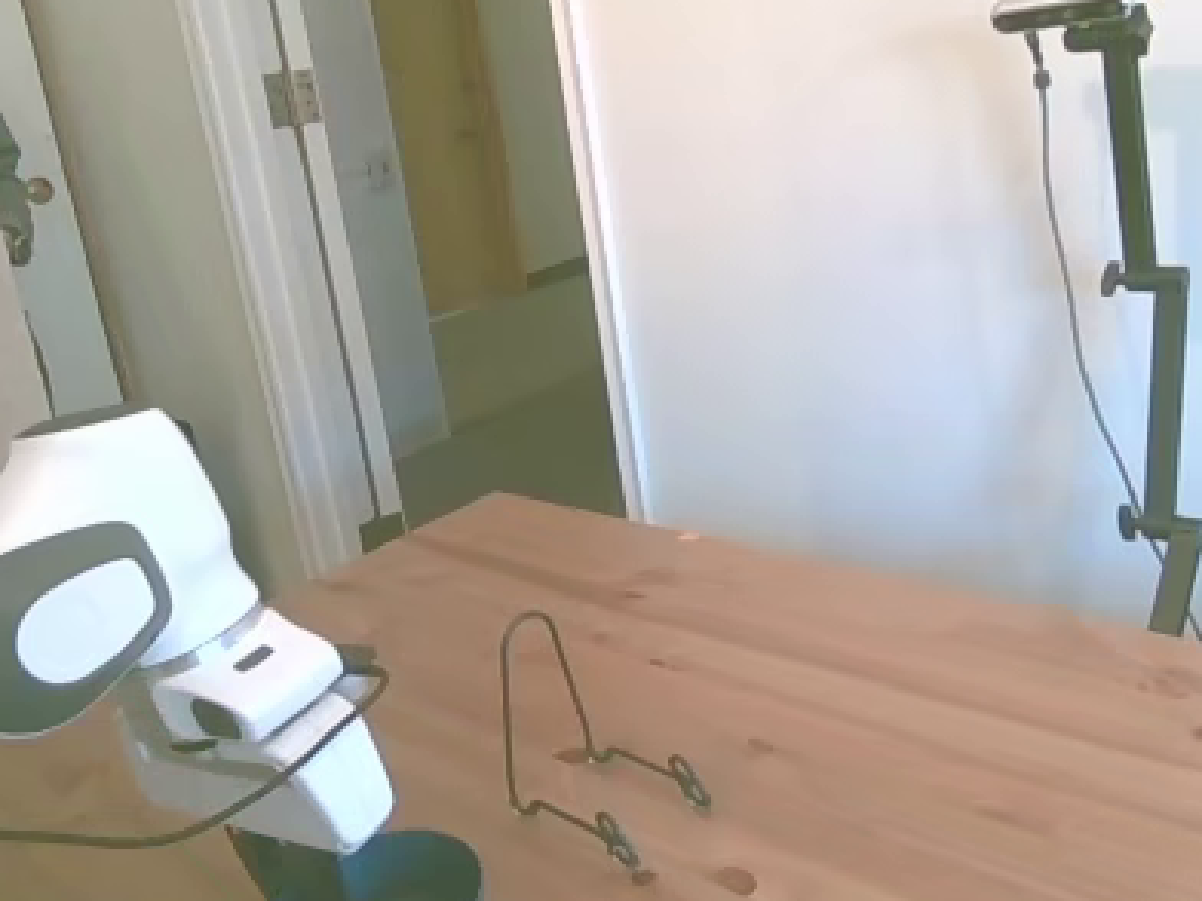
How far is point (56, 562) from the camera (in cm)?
55.4
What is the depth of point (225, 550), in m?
0.656
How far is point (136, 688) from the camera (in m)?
0.634
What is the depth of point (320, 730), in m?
0.629
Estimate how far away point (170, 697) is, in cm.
62.8
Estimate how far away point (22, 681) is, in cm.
53.6
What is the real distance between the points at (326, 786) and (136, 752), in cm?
17.4
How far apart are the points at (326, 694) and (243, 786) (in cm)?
7.8
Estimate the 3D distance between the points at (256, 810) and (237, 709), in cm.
9.5
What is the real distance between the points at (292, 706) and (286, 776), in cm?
4.8
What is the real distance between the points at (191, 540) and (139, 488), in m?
0.040
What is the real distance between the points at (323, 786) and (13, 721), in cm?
15.1
